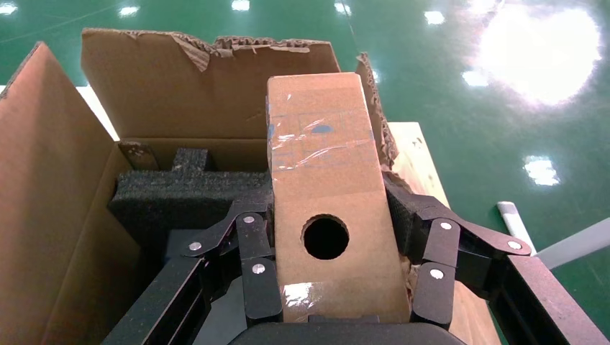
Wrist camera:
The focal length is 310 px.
- Camera distance of the spot at [324, 62] in m?
- I'd estimate 0.33 m.
- What's the depth of the spot at [558, 118] in this frame in m?
- Its depth is about 1.69 m.
- Can you tell me which is farther away, the spot at [413, 22] or the spot at [111, 182]?
- The spot at [413, 22] is more distant.
